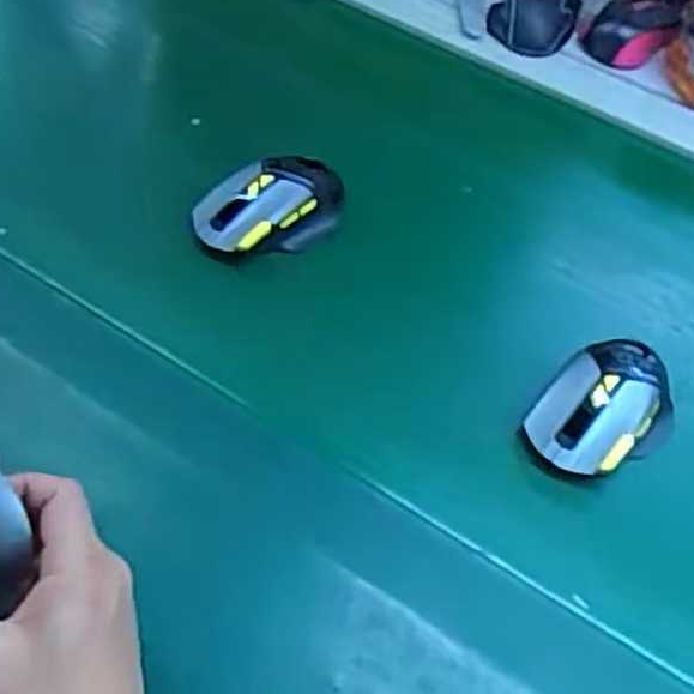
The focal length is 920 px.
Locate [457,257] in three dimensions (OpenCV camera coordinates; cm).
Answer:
(7.9, -6.5, 65.6)

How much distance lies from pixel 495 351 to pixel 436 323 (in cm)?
4.5

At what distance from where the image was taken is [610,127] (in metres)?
0.75

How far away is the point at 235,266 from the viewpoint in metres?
0.65

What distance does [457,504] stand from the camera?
0.55 meters

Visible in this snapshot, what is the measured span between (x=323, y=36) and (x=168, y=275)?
286 mm

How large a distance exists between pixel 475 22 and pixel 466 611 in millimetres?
502

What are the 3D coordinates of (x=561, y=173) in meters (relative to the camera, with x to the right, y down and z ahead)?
(0.168, -0.136, 0.713)

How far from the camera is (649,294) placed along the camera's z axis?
64.6cm

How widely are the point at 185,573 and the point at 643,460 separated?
0.940ft

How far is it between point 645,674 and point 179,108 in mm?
533

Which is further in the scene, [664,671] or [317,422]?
[317,422]

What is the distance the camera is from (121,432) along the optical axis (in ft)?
1.88

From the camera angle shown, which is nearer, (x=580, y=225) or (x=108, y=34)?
(x=580, y=225)

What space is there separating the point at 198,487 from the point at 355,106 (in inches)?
13.52

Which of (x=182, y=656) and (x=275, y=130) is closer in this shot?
(x=182, y=656)

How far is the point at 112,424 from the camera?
575 mm

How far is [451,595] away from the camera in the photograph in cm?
51.6

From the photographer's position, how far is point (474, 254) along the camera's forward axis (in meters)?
0.66

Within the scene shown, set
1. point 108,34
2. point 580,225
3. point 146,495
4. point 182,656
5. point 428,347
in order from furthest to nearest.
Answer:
point 108,34
point 580,225
point 428,347
point 146,495
point 182,656

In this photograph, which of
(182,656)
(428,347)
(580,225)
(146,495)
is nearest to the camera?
(182,656)

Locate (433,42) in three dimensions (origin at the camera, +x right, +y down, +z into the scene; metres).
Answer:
(0.076, -0.268, 0.795)

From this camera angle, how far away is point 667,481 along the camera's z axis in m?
0.58
